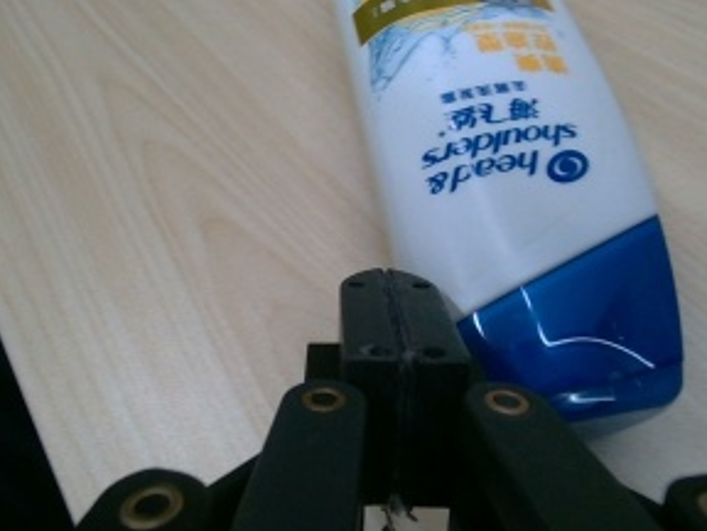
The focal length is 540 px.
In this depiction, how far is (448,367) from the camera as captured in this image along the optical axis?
0.240ft

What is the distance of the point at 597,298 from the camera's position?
10.1cm

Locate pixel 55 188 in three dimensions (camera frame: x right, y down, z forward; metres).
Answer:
(-0.099, -0.026, 0.173)

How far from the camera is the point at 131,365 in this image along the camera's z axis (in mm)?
140

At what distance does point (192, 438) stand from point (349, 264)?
59 mm

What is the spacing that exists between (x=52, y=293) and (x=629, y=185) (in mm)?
153

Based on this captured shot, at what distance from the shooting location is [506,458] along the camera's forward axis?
0.195 feet

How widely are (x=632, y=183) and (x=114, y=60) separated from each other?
0.594ft

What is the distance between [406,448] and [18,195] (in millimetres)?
163

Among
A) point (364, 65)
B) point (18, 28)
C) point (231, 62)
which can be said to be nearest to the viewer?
point (364, 65)

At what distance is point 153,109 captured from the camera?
7.16 inches

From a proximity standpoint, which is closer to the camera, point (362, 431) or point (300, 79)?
point (362, 431)

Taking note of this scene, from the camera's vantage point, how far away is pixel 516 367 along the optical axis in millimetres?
89

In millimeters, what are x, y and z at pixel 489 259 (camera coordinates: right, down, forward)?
(26, -1, 105)

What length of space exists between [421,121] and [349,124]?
2.05 inches

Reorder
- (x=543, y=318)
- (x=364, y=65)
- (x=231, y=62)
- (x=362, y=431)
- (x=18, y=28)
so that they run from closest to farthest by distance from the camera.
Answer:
1. (x=362, y=431)
2. (x=543, y=318)
3. (x=364, y=65)
4. (x=231, y=62)
5. (x=18, y=28)

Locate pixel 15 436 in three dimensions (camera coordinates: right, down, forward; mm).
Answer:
(-157, 80, 239)

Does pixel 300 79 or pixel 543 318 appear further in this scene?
pixel 300 79

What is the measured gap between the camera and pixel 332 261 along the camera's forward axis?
0.144m

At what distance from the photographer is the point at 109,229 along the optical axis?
161 millimetres

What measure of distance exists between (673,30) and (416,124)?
0.322 feet

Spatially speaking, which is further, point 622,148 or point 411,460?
point 622,148

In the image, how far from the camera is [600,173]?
4.24 inches
